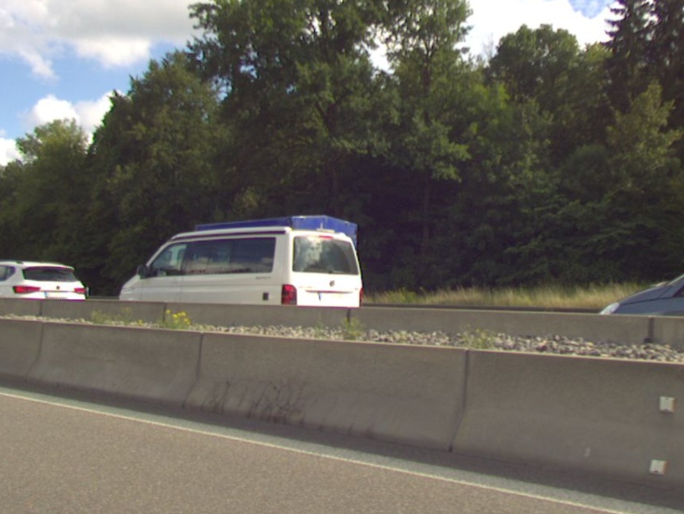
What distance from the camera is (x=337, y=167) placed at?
55.5 metres

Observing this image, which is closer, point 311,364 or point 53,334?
point 311,364

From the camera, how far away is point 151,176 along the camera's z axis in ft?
230

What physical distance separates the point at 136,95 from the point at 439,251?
2815 inches

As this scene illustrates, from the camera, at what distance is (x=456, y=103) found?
174 ft

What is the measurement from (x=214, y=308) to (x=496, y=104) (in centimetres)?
4201

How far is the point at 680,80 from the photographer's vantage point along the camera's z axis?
5936 cm

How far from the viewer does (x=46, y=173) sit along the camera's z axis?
3154 inches

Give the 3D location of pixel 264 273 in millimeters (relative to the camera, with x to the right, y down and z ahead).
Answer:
(-1161, 247, 12592)

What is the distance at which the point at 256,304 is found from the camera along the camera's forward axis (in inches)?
411

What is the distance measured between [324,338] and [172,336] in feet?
6.58

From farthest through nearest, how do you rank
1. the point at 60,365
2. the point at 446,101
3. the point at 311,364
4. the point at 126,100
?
the point at 126,100, the point at 446,101, the point at 60,365, the point at 311,364

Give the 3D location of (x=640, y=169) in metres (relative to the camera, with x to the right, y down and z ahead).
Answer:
(16.81, -4.76, 46.72)

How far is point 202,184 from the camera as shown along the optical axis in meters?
75.3

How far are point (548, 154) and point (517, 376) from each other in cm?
4546

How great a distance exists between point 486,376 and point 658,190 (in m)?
43.9

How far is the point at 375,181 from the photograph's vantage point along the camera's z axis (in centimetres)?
5850

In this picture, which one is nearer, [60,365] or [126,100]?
[60,365]

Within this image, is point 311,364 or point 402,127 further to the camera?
point 402,127

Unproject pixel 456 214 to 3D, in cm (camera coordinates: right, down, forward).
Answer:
(700, -255, 5085)

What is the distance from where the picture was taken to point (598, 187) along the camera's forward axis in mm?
48979

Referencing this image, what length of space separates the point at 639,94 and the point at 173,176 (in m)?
38.9

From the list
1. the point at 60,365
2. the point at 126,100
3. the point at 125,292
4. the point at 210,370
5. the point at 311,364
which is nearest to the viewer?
the point at 311,364
